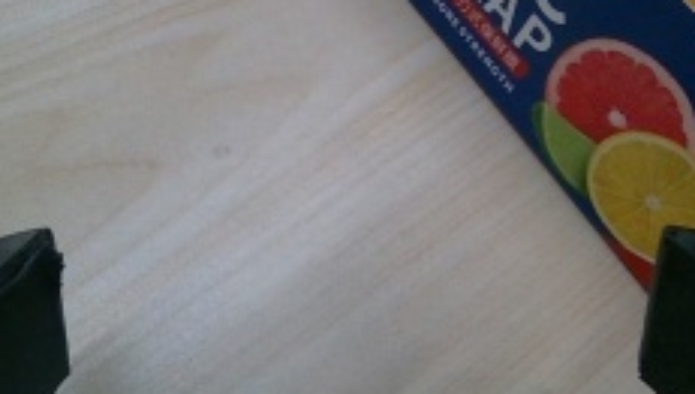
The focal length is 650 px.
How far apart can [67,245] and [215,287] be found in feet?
0.095

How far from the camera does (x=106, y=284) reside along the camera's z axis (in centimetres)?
11.7

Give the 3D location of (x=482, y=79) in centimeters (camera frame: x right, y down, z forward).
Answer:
(3.1, -2.7, 15.7)

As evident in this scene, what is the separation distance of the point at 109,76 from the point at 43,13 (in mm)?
22

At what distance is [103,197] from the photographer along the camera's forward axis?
12.5 centimetres

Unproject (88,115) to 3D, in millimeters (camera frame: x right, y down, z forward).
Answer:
(-54, -17, 132)

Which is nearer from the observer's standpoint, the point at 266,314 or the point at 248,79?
the point at 266,314

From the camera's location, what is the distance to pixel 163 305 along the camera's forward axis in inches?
4.66

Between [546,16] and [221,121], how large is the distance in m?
0.070

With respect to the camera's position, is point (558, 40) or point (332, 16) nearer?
point (558, 40)

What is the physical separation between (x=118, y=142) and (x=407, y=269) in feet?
0.212

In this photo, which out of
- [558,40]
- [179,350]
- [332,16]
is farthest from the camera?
[332,16]

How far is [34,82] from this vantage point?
0.432 feet

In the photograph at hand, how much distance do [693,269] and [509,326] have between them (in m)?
0.054

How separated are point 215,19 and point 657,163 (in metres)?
0.098

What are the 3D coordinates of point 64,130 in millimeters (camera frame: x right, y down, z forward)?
(-58, -14, 129)

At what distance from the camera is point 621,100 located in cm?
13.0

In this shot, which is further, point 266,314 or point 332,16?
point 332,16

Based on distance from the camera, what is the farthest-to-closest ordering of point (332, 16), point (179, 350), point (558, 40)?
point (332, 16)
point (558, 40)
point (179, 350)

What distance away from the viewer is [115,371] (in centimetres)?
11.1

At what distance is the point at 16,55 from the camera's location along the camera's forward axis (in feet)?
0.438

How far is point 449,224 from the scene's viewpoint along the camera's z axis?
141 mm

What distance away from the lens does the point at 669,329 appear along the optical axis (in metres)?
0.090
